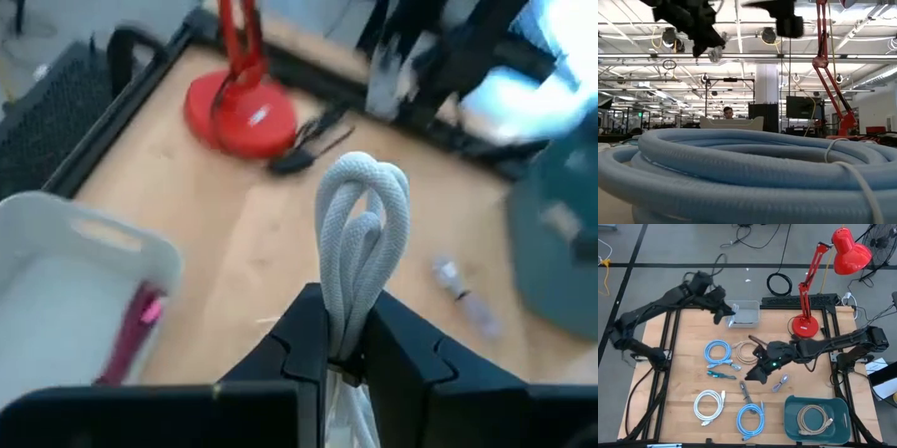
Find the depth of the bin located at 39,280. Measure in inches. No need to be exact. Spell it out. Answer: Thirteen inches
By how much does the camera's distance to the spot at pixel 245,225 exceed its distance to the spot at pixel 1,214, in inches? No need to be exact. Spell it out. Answer: Six inches
What's the 3D distance the bin located at 39,280 to the spot at pixel 1,214, in inches? No need to be exact. Spell it out. Answer: Three inches
Would you say the spot at pixel 370,124 or the spot at pixel 238,127 is farther from the camera? Answer: The spot at pixel 370,124
distance camera the spot at pixel 387,320
Measure in inches. No need to be exact. Spell it out. Answer: Three inches
Say how far the spot at pixel 238,127 is from the spot at pixel 245,225. Measure in inches. No need to be exact. Spell it out. Answer: Five inches
Along the viewing direction, how far away is the spot at pixel 504,287, in inches? No need to be exact. Spell it out. Answer: Twenty-one inches
